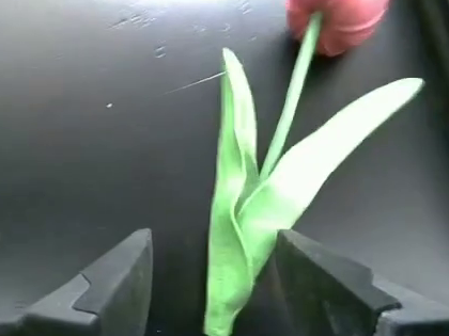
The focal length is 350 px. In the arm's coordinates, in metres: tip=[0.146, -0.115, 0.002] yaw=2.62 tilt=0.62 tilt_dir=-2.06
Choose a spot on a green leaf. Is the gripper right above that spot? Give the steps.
Green leaf: at (279, 201)
Going straight down, the gripper lands at: (223, 243)
Gap right in the picture ~ 0.018 m
Gap up in the picture ~ 0.013 m
Picture right, in the arm's axes = (cos(yaw), sin(yaw)) = (cos(2.62), sin(2.62)) = (-0.867, 0.498)
Picture up, in the arm's axes = (-sin(yaw), cos(yaw)) = (-0.498, -0.867)
Move = gap right * picture right + gap up * picture up = 0.018 * (-0.867, 0.498) + 0.013 * (-0.498, -0.867) = (-0.022, -0.002) m
Goal = tip + move = (0.146, -0.115) + (-0.022, -0.002) = (0.124, -0.117) m
Distance to move = sqrt((-0.022)**2 + (-0.002)**2) = 0.022 m
Lined up (within 0.02 m)? 0.022 >= 0.02, so no
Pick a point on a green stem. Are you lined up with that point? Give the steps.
Green stem: at (307, 49)
Going straight down, the gripper lands at: (223, 243)
Gap right in the picture ~ 0.030 m
Gap up in the picture ~ 0.066 m
Picture right, in the arm's axes = (cos(yaw), sin(yaw)) = (cos(2.62), sin(2.62)) = (-0.867, 0.498)
Picture up, in the arm's axes = (-sin(yaw), cos(yaw)) = (-0.498, -0.867)
Move = gap right * picture right + gap up * picture up = 0.030 * (-0.867, 0.498) + 0.066 * (-0.498, -0.867) = (-0.059, -0.042) m
Goal = tip + move = (0.146, -0.115) + (-0.059, -0.042) = (0.087, -0.157) m
Distance to move = sqrt((-0.059)**2 + (-0.042)**2) = 0.072 m
Lined up (within 0.02 m)? 0.072 >= 0.02, so no
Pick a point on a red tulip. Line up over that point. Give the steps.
Red tulip: at (352, 10)
Going straight down, the gripper lands at: (223, 243)
Gap right in the picture ~ 0.042 m
Gap up in the picture ~ 0.073 m
Picture right, in the arm's axes = (cos(yaw), sin(yaw)) = (cos(2.62), sin(2.62)) = (-0.867, 0.498)
Picture up, in the arm's axes = (-sin(yaw), cos(yaw)) = (-0.498, -0.867)
Move = gap right * picture right + gap up * picture up = 0.042 * (-0.867, 0.498) + 0.073 * (-0.498, -0.867) = (-0.073, -0.042) m
Goal = tip + move = (0.146, -0.115) + (-0.073, -0.042) = (0.073, -0.157) m
Distance to move = sqrt((-0.073)**2 + (-0.042)**2) = 0.084 m
Lined up before the move (within 0.02 m)? 0.084 >= 0.02, so no
